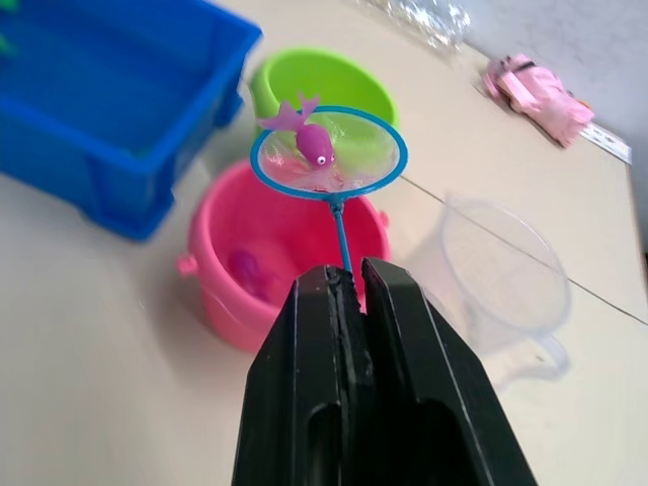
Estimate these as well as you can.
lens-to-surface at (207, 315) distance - 25cm
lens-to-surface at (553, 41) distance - 62cm
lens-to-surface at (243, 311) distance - 19cm
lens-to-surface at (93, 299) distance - 23cm
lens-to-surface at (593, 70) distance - 62cm
